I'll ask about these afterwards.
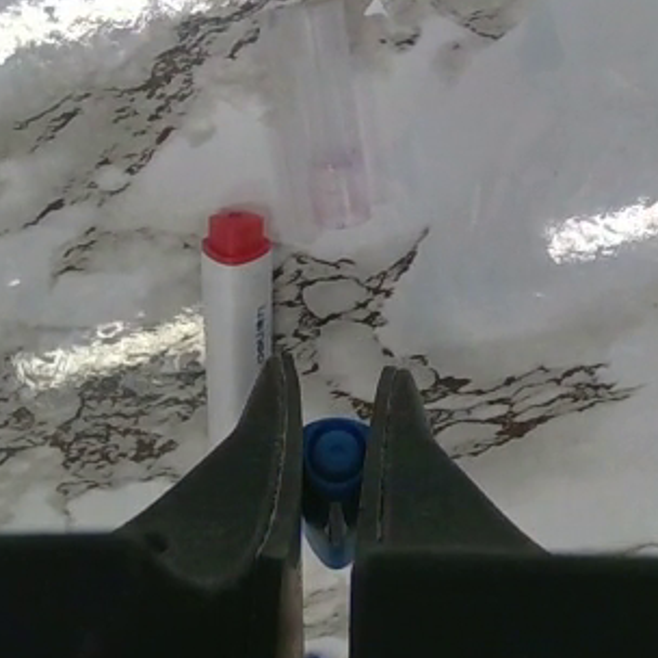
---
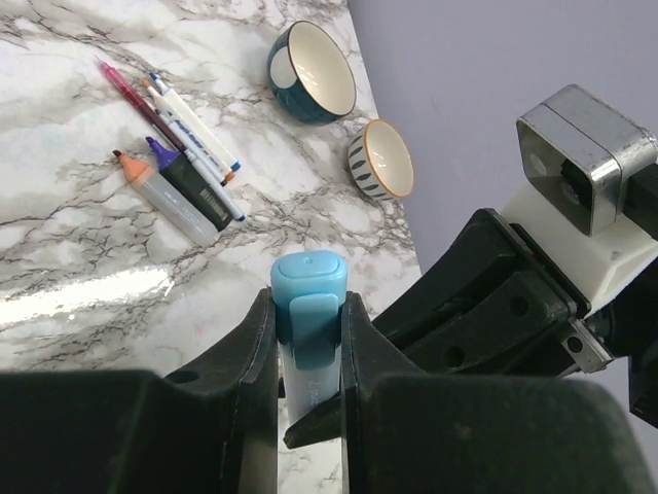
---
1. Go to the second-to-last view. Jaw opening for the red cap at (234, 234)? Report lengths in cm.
1.2 centimetres
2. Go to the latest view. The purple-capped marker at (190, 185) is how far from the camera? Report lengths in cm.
34.9 centimetres
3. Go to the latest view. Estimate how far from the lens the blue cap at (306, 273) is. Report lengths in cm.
12.3 centimetres
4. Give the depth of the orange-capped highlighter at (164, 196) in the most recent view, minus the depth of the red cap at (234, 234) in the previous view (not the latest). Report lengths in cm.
17.2 centimetres
